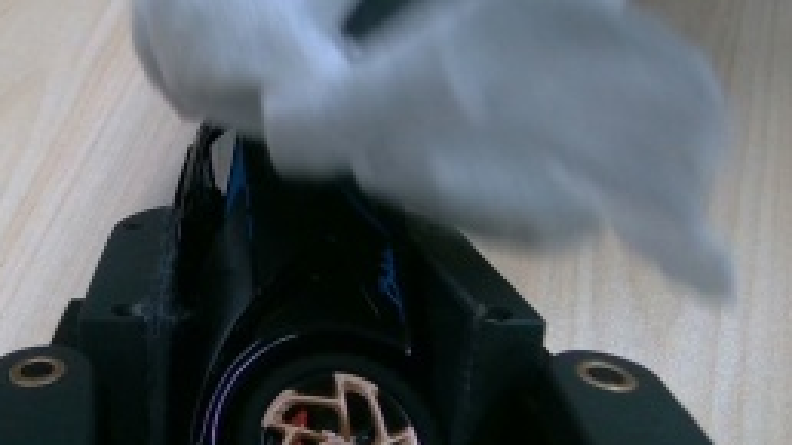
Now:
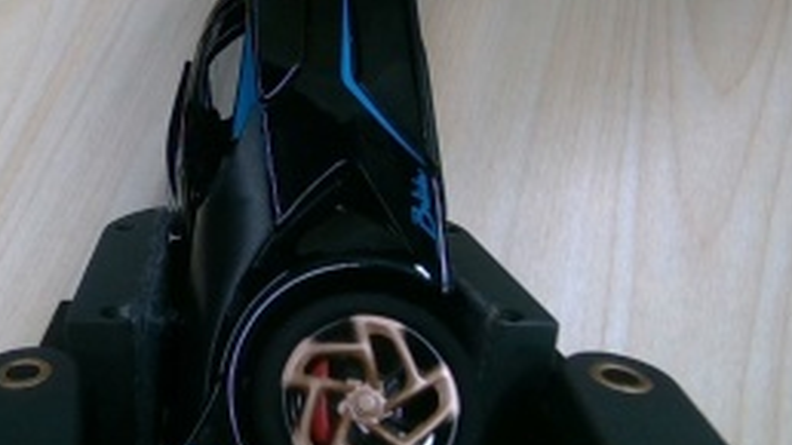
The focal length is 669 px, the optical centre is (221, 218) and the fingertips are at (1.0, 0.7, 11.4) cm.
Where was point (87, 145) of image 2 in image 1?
[69, 240]
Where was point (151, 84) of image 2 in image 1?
[133, 181]
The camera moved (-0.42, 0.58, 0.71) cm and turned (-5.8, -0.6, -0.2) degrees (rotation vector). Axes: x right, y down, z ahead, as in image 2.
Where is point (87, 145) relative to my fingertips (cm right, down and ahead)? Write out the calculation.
Match in image 1: (69, 240)
Lens distortion: small
With the camera's turn undone = (69, 240) rotated by (5.8, 0.6, 0.2) degrees = (76, 172)
Parallax in y = 172 - 145 = 27 px
Pixels from centre = 172 - 218 = -46 px
Depth = (focal length * move down - pixels from centre * move ahead) / parallax = (669 * 0.58 - (-46) * 0.71) / 27 = (388.02 - (-32.66)) / 27 = 420.68 / 27 = 15.6 cm
Right of the camera = (x - centre x) * depth / focal length = (87 - 221) * 15.6 / 669 = -3.1 cm
Down from the camera = (y - centre y) * depth / focal length = (145 - 218) * 15.6 / 669 = -1.7 cm
Offset = (right, down, depth) - fingertips = (-3.1, -1.7, 15.6) - (1.0, 0.7, 11.4) = (-4.1, -2.4, 4.2) cm
Between the fingers? no
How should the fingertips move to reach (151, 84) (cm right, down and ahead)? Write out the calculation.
Match in image 1: (133, 181)
Lens distortion: small
With the camera's turn undone = (133, 181) rotated by (5.8, 0.6, 0.2) degrees = (139, 112)
Parallax in y = 112 - 84 = 28 px
Pixels from centre = 112 - 218 = -106 px
Depth = (focal length * move down - pixels from centre * move ahead) / parallax = (669 * 0.58 - (-106) * 0.71) / 28 = (388.02 - (-75.26)) / 28 = 463.28 / 28 = 16.5 cm
Right of the camera = (x - centre x) * depth / focal length = (151 - 221) * 16.5 / 669 = -1.7 cm
Down from the camera = (y - centre y) * depth / focal length = (84 - 218) * 16.5 / 669 = -3.3 cm
Offset = (right, down, depth) - fingertips = (-1.7, -3.3, 16.5) - (1.0, 0.7, 11.4) = (-2.7, -4.0, 5.1) cm
Between the fingers? no
